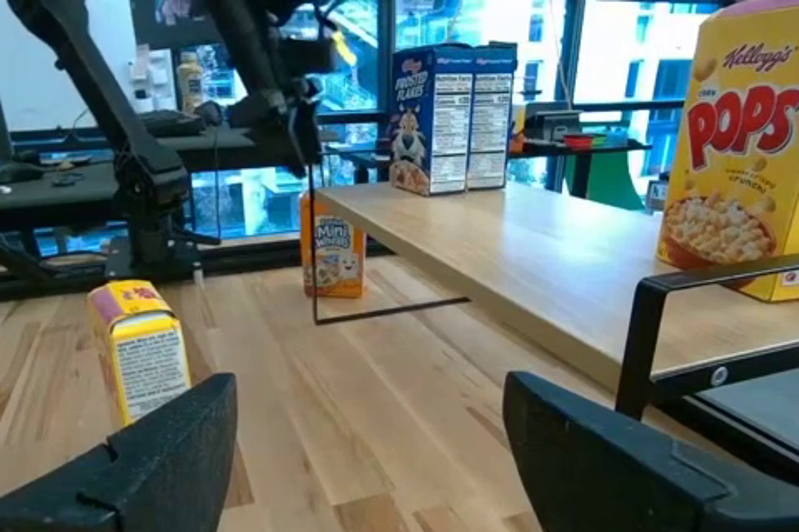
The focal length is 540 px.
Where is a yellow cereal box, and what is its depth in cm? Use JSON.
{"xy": [758, 190], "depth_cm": 23.6}
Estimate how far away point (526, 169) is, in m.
3.088
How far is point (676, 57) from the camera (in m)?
3.442
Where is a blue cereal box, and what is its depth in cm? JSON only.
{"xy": [432, 67], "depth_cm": 44.2}
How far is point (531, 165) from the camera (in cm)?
311.1
